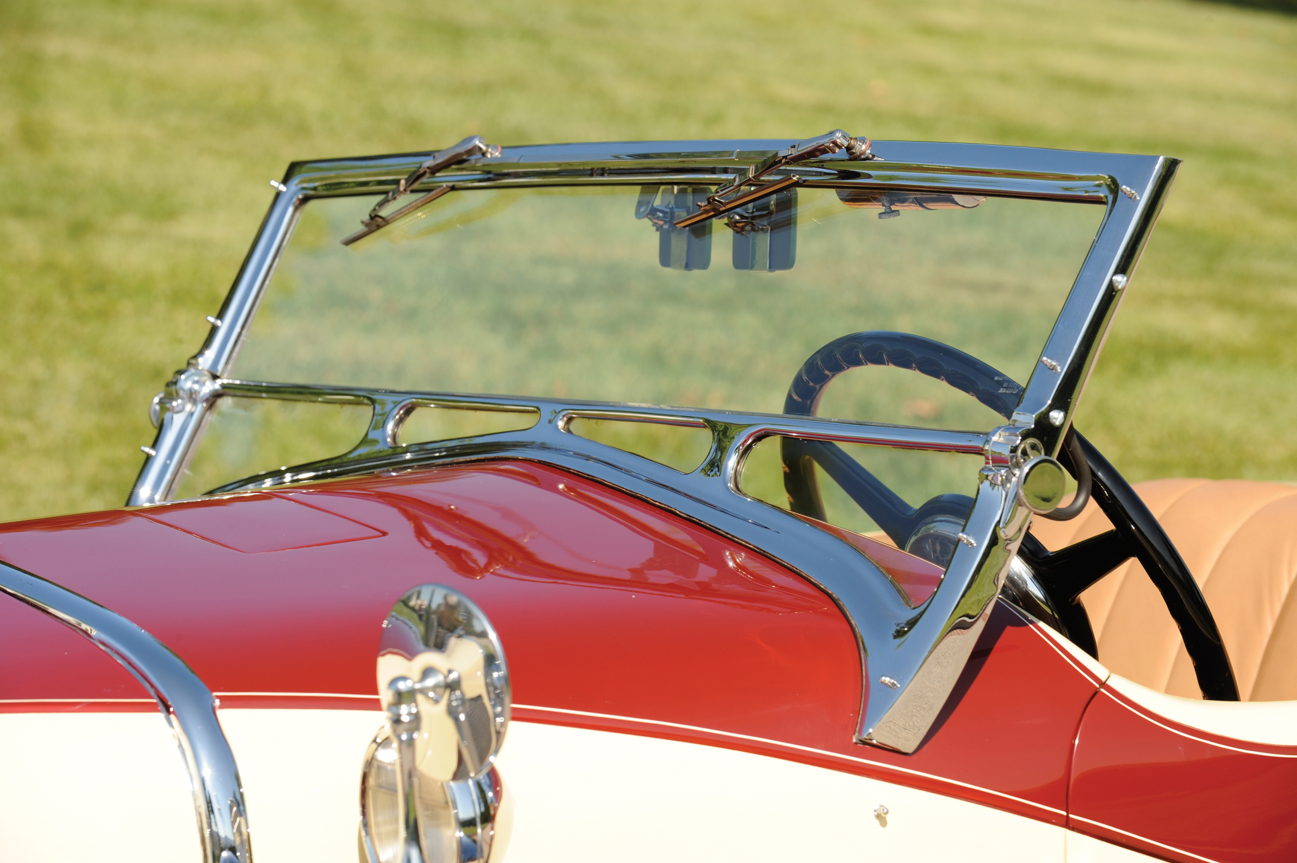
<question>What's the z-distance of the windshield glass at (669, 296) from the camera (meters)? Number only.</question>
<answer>1.995</answer>
